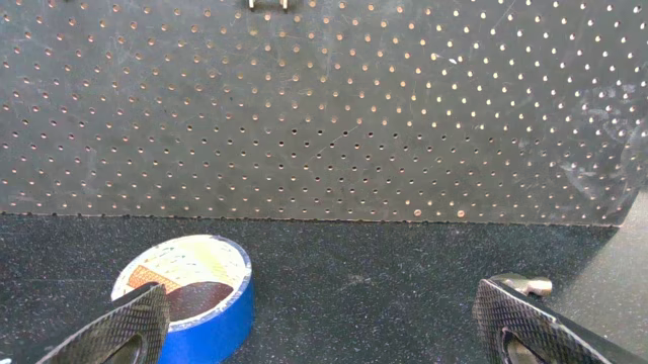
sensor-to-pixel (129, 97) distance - 31.3 cm.
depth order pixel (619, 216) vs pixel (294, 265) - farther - Pixel (619, 216).
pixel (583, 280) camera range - 32.0 cm.
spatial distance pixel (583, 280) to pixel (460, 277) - 12.3 cm.
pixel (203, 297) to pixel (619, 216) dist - 47.3 cm.
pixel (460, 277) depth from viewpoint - 31.4 cm.
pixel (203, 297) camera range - 27.9 cm.
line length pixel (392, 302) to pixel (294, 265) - 9.6 cm.
